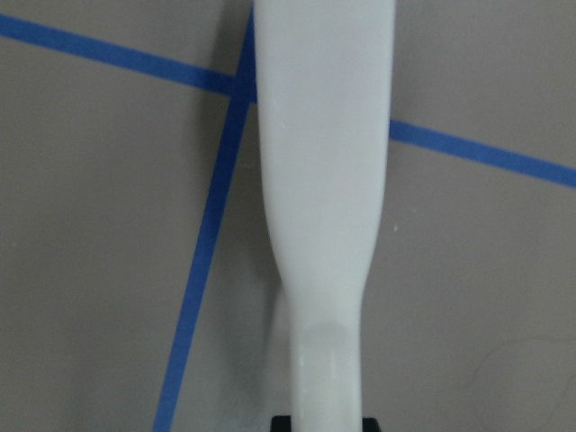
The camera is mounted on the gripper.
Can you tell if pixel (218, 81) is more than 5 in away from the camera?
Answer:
yes
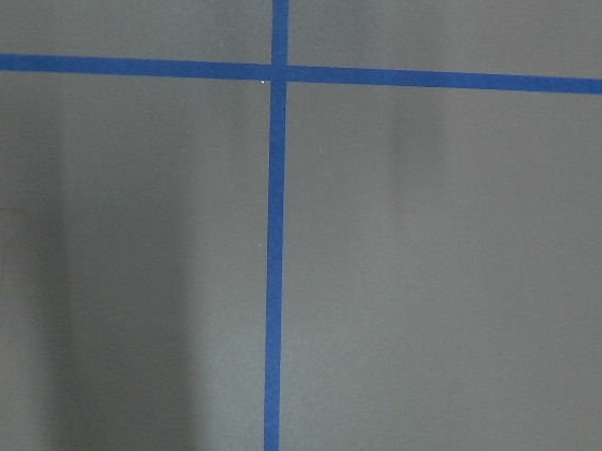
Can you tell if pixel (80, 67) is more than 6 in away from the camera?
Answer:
yes
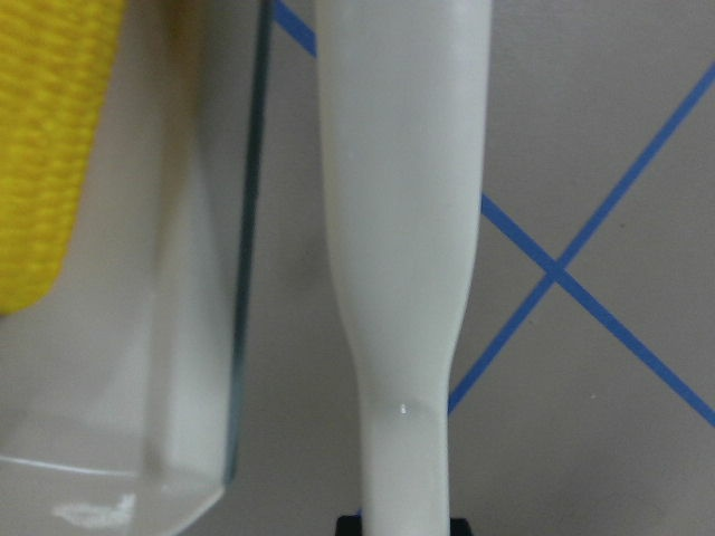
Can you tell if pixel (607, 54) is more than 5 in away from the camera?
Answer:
yes
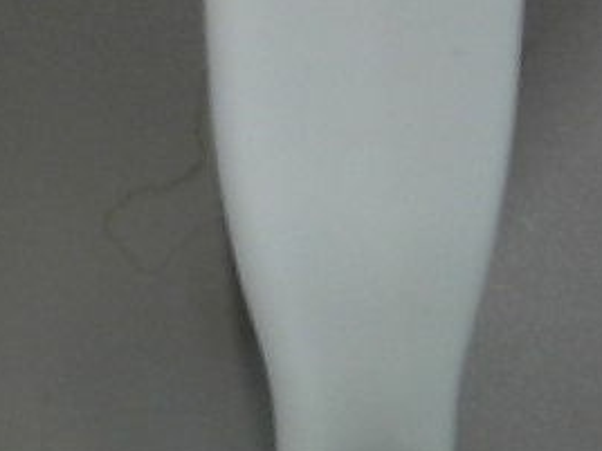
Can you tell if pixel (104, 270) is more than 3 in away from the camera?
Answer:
yes
